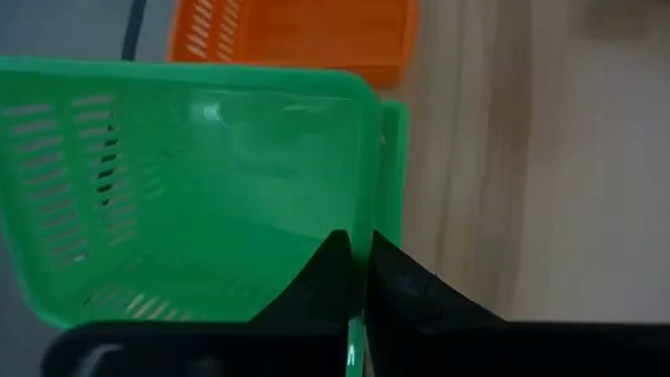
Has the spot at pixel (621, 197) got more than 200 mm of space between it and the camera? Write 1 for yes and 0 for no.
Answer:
1
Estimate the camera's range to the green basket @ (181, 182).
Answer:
~178 mm
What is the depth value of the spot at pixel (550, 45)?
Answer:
~263 mm
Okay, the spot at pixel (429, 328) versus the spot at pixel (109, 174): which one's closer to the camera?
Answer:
The spot at pixel (429, 328)
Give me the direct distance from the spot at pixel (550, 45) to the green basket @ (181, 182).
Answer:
~255 mm
